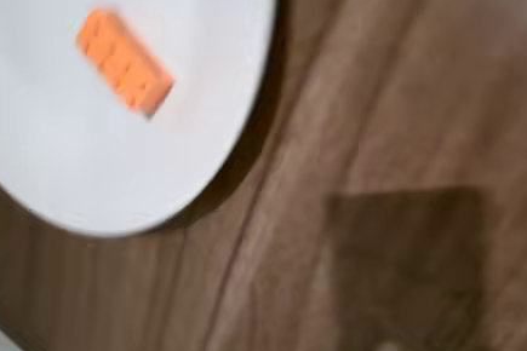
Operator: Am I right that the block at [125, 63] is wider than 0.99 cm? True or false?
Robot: True.
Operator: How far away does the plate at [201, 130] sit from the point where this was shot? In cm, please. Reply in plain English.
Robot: In this image, the depth of the plate at [201, 130] is roughly 15.7 cm.
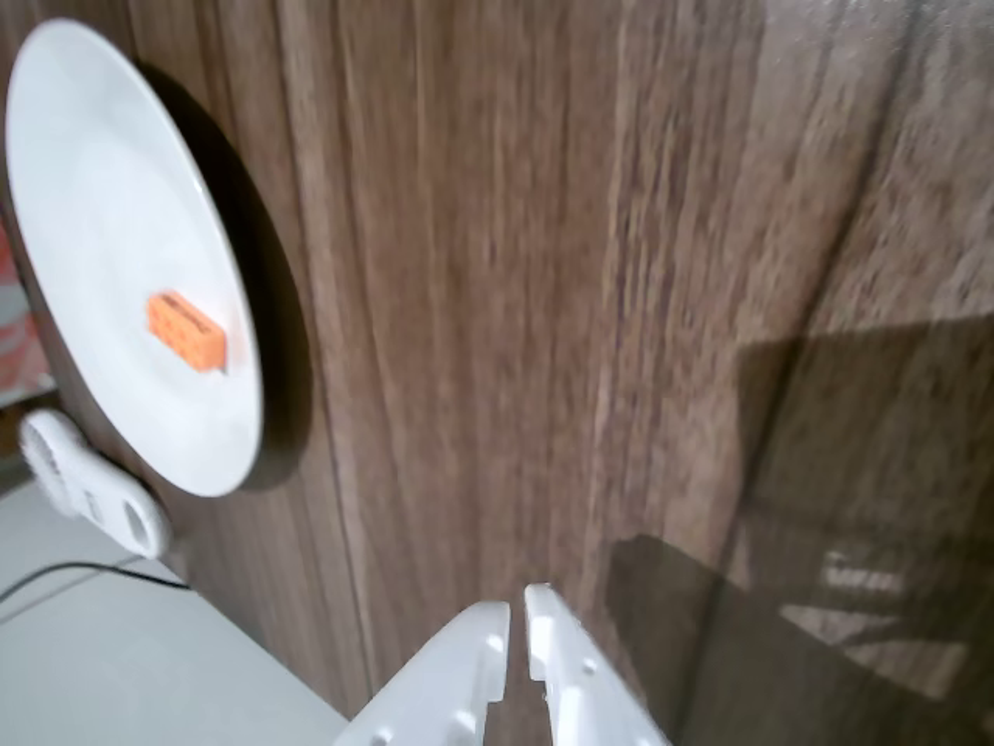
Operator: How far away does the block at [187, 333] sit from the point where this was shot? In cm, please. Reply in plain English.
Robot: In this image, the depth of the block at [187, 333] is roughly 22.1 cm.
